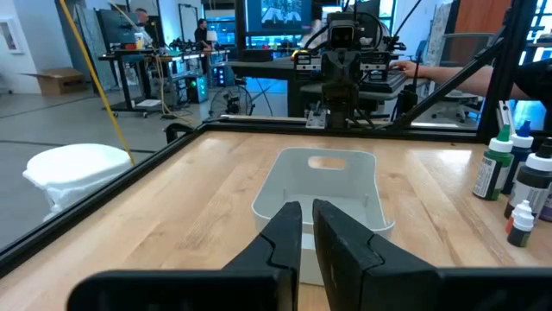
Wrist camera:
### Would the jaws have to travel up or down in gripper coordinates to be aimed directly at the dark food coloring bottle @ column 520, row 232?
Down.

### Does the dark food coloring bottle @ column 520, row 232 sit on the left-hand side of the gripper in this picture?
no

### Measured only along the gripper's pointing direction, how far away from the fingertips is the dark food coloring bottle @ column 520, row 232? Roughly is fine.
Approximately 19 centimetres.

